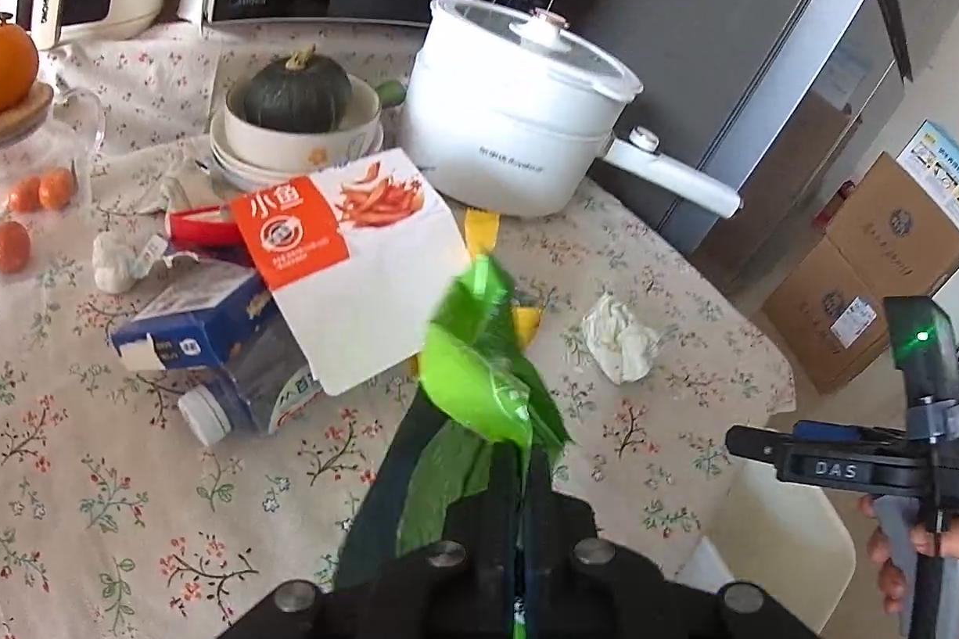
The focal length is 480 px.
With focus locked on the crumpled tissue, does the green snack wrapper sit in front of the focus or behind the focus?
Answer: In front of the focus.
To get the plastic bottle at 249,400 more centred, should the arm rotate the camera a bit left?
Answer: Yes.
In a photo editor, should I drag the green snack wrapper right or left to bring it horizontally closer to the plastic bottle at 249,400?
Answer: Left.
